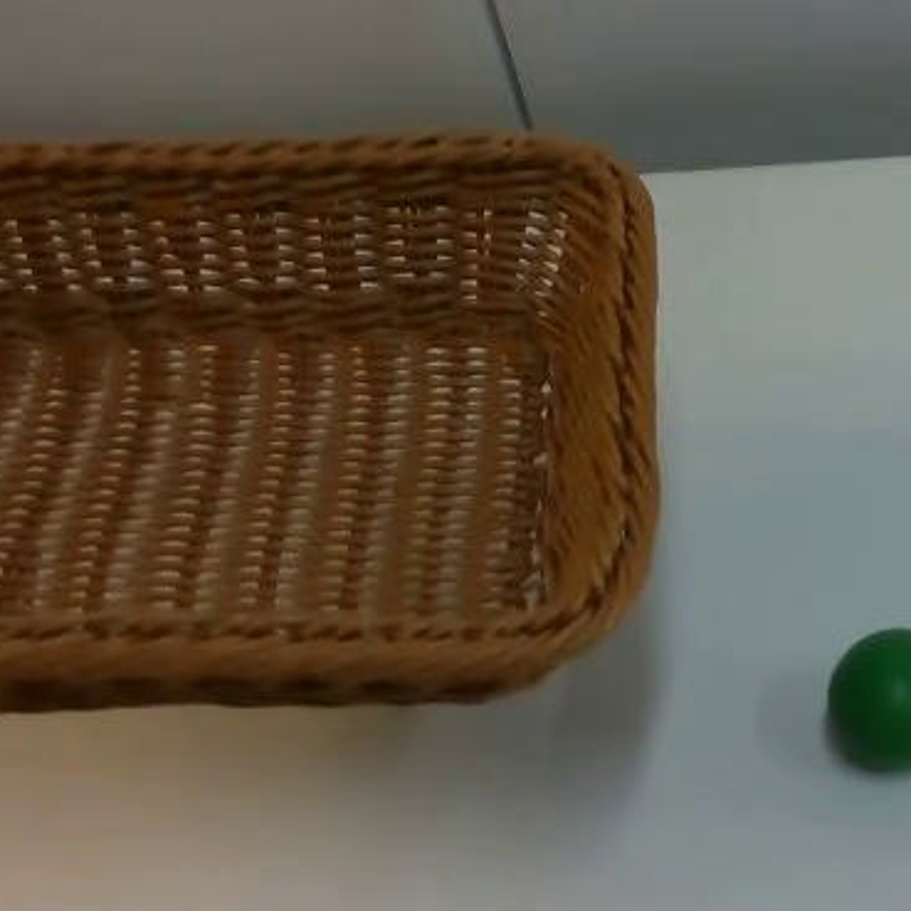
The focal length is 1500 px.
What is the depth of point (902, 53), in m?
0.712
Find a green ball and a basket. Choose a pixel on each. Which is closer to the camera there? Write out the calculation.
Green ball: at (897, 687), depth ≈ 45.0 cm
Basket: at (245, 423), depth ≈ 59.2 cm
Compare the depths: 45.0 < 59.2
Answer: green ball
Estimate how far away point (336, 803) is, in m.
0.510
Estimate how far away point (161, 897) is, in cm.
49.9
